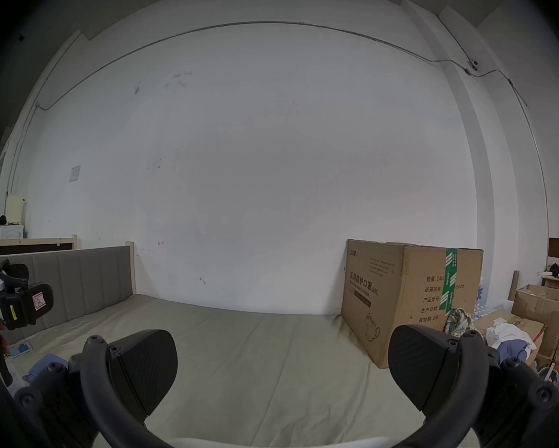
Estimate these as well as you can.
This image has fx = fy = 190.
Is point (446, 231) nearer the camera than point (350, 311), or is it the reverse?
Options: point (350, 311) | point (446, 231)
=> point (350, 311)
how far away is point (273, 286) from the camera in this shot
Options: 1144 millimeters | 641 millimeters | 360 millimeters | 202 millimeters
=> 1144 millimeters
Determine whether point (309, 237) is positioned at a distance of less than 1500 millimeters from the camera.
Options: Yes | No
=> Yes
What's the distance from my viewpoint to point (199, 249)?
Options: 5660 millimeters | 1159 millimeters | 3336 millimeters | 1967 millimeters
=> 1159 millimeters
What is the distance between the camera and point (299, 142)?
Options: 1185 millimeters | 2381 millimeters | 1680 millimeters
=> 1185 millimeters
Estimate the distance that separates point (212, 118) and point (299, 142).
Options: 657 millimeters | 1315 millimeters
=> 657 millimeters
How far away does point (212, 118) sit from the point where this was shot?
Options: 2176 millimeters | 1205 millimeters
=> 1205 millimeters
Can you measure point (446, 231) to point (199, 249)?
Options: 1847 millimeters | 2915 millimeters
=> 1847 millimeters
